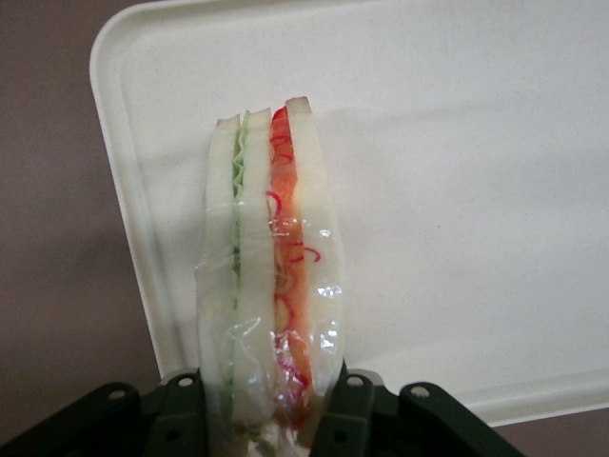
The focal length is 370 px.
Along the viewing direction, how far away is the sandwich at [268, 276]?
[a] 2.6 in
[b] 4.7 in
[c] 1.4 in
b

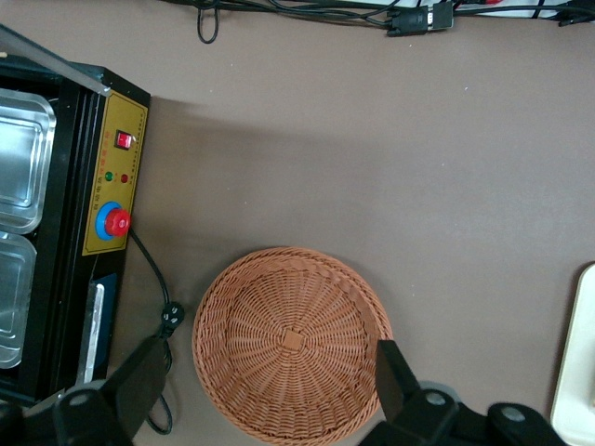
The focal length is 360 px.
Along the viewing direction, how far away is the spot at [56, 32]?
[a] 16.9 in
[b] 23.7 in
b

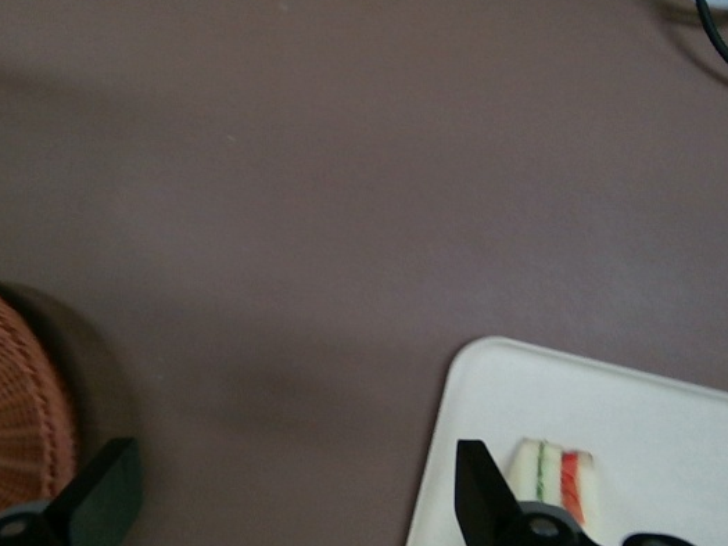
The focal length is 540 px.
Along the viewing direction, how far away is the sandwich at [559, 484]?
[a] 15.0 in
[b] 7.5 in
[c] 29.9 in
a

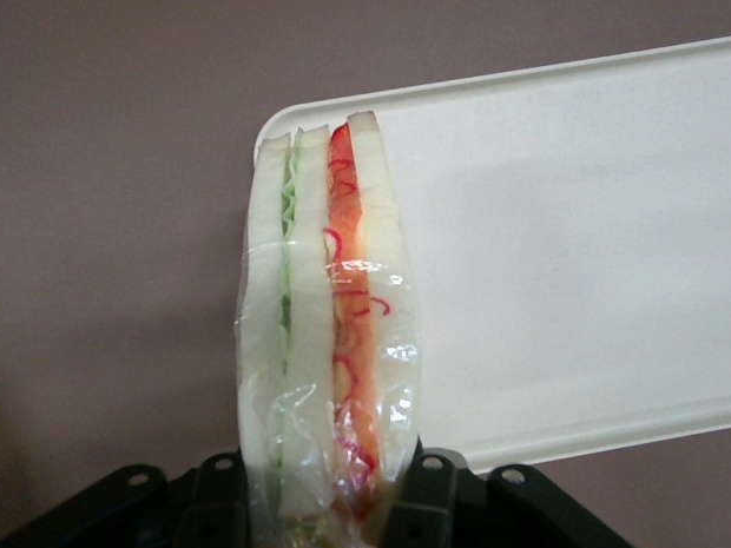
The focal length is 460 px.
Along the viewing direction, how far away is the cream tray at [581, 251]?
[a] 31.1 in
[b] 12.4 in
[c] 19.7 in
b

